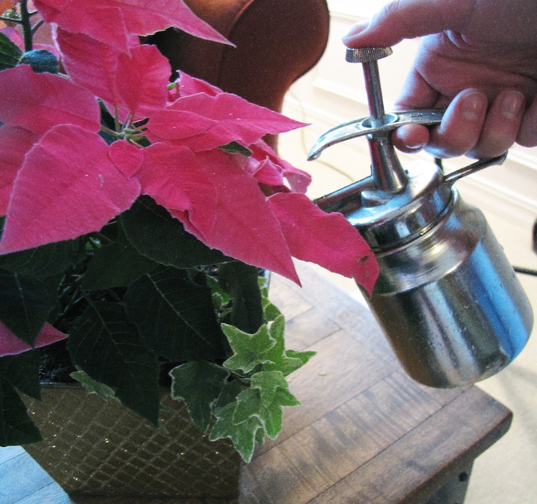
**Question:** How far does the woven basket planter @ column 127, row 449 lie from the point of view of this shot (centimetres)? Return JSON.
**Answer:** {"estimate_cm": 54.6}

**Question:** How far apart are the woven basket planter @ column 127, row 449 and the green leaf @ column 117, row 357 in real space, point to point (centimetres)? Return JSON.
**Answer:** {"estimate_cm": 11.0}

